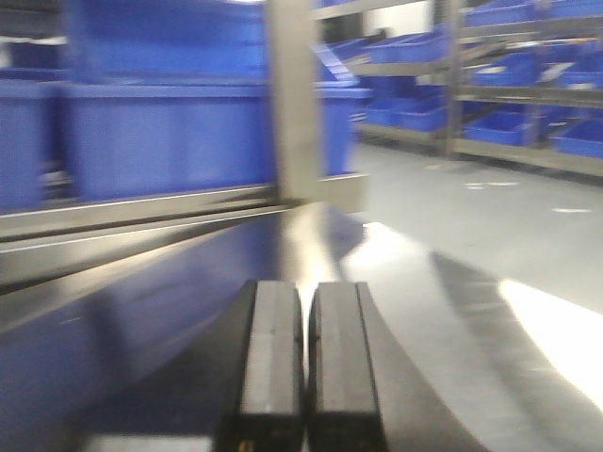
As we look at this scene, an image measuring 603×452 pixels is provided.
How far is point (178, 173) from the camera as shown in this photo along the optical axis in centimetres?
66.0

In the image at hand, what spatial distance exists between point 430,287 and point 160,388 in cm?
41.0

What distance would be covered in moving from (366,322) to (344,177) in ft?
2.27

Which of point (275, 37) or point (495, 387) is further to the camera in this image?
point (275, 37)

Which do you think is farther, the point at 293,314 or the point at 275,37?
the point at 275,37

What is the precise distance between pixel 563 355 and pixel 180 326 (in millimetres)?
301

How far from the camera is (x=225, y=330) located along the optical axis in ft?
0.30

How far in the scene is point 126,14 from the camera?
847 mm

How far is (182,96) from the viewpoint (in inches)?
24.92

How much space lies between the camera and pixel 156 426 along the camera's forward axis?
63 millimetres

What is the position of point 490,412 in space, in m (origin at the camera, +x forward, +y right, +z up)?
(0.296, 0.126, -0.132)

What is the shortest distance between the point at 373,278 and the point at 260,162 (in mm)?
315

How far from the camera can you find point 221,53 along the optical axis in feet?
3.17

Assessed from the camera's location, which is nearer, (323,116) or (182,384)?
(182,384)

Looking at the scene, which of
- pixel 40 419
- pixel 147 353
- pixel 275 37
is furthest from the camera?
pixel 275 37

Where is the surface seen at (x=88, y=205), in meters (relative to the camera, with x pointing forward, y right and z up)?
(0.591, -0.255, -0.001)

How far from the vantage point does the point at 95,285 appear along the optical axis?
0.50 m

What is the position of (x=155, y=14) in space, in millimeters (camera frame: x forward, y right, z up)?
(878, -251, 357)

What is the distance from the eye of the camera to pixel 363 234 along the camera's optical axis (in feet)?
1.87

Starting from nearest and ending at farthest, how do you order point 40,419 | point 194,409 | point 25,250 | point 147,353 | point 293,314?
point 194,409
point 293,314
point 40,419
point 147,353
point 25,250

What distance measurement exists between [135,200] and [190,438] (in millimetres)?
595

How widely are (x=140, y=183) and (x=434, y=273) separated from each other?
15.77 inches

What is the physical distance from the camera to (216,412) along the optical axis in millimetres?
67
